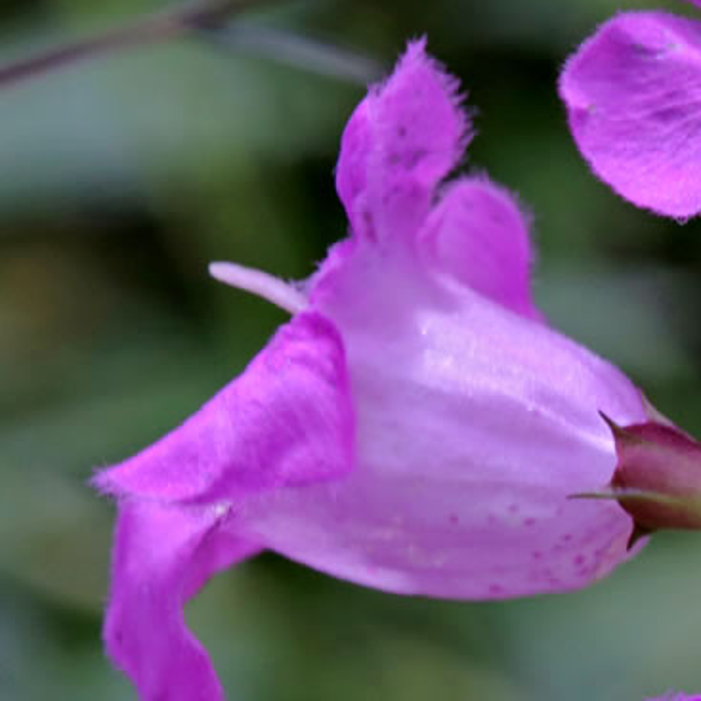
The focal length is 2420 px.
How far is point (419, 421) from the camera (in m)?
0.102
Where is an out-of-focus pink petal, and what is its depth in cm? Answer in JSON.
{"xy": [256, 426], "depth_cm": 9.3}
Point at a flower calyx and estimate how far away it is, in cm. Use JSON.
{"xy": [696, 488], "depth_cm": 10.0}
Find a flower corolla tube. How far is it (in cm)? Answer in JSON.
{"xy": [382, 415], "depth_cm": 10.1}
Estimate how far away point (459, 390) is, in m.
0.103
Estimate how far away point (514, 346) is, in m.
0.106
